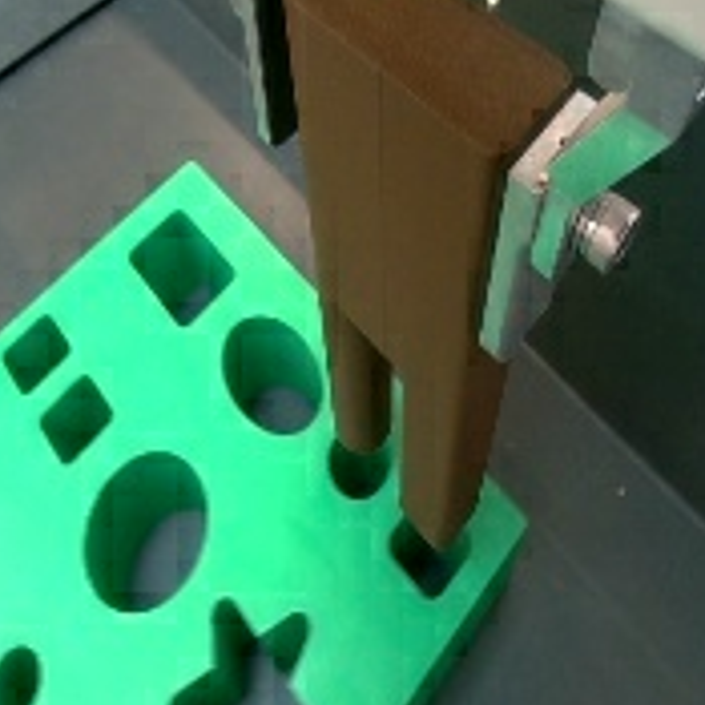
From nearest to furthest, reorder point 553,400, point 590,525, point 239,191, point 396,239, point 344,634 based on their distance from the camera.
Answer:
point 396,239 < point 344,634 < point 590,525 < point 553,400 < point 239,191

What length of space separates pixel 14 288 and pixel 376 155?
1.128ft

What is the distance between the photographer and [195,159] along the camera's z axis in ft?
1.42

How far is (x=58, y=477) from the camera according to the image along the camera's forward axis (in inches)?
11.09

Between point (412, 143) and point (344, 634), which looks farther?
point (344, 634)

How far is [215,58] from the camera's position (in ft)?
1.56

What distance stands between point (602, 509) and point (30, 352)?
0.966ft

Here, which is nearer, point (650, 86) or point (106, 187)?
point (650, 86)

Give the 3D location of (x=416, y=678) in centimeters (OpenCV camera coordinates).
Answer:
(2.4, 9.1, 23.6)

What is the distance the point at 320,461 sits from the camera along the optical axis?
274 millimetres

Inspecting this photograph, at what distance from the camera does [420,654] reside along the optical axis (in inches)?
9.41

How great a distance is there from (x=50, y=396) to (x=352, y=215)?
209 millimetres

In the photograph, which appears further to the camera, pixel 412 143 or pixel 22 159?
pixel 22 159

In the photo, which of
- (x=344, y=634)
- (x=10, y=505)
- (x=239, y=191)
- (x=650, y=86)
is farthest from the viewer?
(x=239, y=191)

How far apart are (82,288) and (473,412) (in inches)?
9.25

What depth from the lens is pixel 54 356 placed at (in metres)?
0.33

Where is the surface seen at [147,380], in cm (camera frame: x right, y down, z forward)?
(-9.7, 1.0, 29.9)

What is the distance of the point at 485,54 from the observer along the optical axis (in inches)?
4.60

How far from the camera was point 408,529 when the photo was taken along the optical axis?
272mm

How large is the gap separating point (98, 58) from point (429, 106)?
45.0 centimetres

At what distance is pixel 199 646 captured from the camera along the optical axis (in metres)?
0.25

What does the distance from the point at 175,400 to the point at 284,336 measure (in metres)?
0.06

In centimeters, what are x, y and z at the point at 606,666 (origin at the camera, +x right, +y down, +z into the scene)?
(11.3, 10.5, 27.9)
